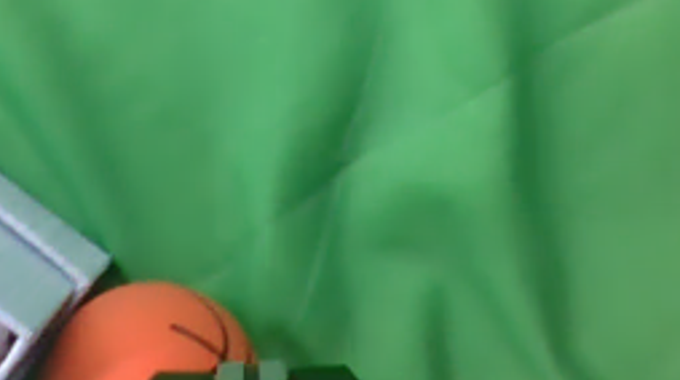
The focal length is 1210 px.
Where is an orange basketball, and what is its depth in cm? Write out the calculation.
Position in the image: (148, 330)
Opposite edges: (40, 371), (226, 311)
Apparent size = sqrt((226 - 40)^2 + (371 - 311)^2) = 195 px
Physical size: about 4.9 cm
Depth = focal length * physical size / apparent size = 1210 * 4.9 / 195 = 30.4 cm
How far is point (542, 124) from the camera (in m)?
0.330
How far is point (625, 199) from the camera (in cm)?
33.0
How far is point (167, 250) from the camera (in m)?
0.340
